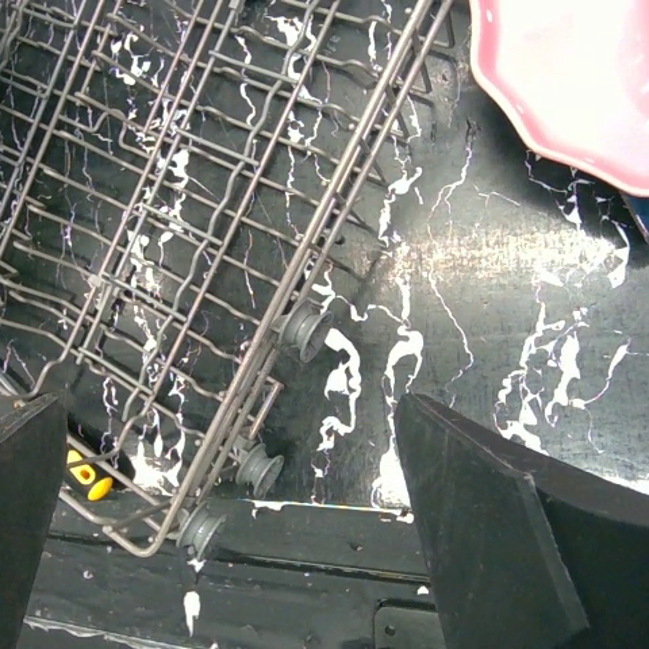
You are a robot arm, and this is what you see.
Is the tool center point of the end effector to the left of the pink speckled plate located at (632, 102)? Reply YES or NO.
YES
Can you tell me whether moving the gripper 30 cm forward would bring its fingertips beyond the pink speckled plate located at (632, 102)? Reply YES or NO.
YES
